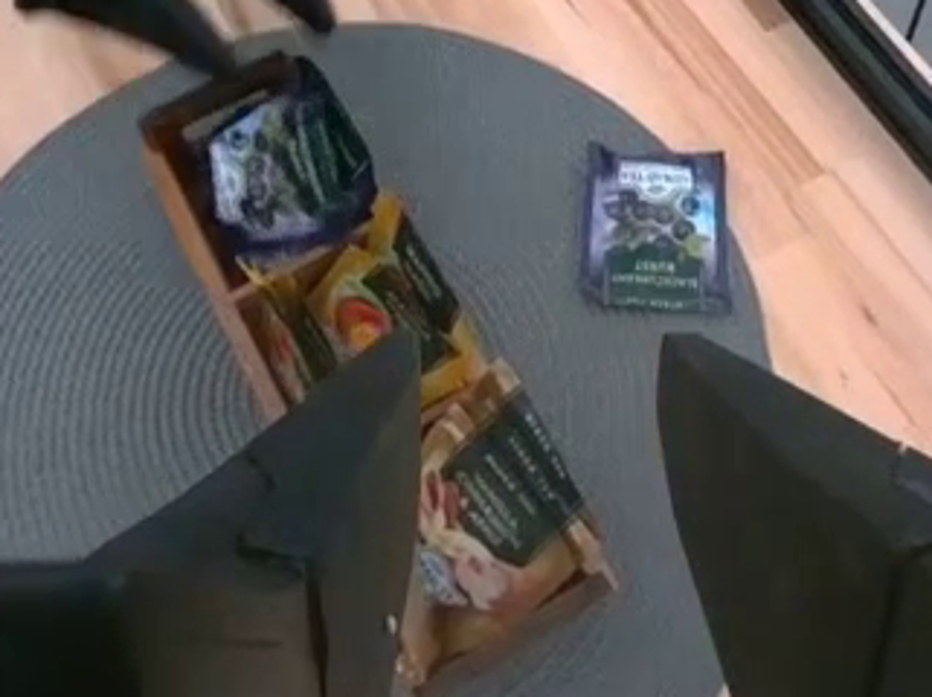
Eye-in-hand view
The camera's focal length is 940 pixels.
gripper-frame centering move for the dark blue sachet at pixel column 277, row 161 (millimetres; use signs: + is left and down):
+82, +56
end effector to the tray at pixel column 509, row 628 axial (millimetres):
135
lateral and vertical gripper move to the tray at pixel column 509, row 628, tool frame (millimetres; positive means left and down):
-5, +171
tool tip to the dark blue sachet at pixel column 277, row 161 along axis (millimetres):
257
